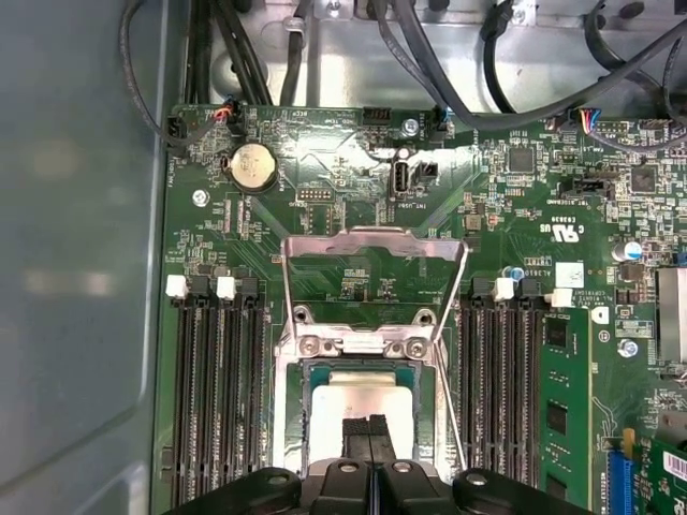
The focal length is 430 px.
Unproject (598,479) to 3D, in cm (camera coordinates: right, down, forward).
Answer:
(11.5, 9.7, 18.8)

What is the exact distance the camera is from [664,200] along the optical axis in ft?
0.65

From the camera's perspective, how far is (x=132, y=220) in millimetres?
168

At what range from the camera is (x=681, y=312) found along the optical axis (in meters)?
0.18

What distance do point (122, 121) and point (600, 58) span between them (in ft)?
0.67

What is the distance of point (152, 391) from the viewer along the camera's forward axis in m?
0.18

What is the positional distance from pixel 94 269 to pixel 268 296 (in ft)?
0.23

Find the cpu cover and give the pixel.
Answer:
[370,245]

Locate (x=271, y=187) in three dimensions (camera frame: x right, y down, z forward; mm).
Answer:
(-32, -34, 193)

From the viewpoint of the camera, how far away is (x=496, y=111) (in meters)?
0.21

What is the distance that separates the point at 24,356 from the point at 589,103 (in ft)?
0.83

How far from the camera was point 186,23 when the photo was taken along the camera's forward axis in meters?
0.21

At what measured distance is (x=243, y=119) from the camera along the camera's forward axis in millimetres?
191

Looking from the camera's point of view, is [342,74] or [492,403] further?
[342,74]

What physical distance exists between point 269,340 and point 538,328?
0.384ft

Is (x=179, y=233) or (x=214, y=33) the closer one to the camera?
(x=179, y=233)

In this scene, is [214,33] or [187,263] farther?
[214,33]

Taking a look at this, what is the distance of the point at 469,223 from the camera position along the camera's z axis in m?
0.19
